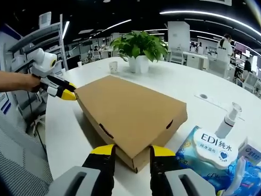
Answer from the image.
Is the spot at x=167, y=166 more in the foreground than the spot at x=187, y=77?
Yes.

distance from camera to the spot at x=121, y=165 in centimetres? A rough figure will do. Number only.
16

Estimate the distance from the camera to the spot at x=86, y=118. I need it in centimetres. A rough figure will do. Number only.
30

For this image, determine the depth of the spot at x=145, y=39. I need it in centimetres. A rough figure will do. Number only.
52

